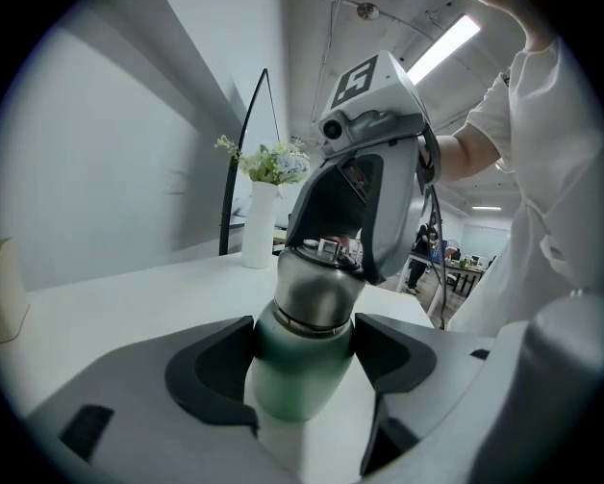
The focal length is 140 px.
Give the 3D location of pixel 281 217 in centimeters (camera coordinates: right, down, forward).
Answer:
(-66.4, -77.4, 458.6)

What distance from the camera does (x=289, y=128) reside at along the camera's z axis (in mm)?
3227

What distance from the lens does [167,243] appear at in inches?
23.44

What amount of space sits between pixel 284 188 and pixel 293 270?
4971 millimetres

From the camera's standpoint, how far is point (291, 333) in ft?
0.265

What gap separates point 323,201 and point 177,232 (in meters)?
0.885

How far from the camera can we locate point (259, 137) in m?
0.800

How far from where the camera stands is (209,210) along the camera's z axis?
3.124 ft

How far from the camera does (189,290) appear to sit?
23.2 cm

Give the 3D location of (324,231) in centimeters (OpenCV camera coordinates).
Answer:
(2.3, -1.1, 14.9)

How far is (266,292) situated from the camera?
11.39 inches

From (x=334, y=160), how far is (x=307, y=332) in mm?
146

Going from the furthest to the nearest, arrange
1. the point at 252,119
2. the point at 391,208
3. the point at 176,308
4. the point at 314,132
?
the point at 314,132 > the point at 252,119 > the point at 176,308 > the point at 391,208

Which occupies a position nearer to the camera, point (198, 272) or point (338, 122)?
point (338, 122)

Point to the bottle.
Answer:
(286, 386)

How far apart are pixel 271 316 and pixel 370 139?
15.2cm

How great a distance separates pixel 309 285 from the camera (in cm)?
8.0

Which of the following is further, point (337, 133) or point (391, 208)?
point (337, 133)
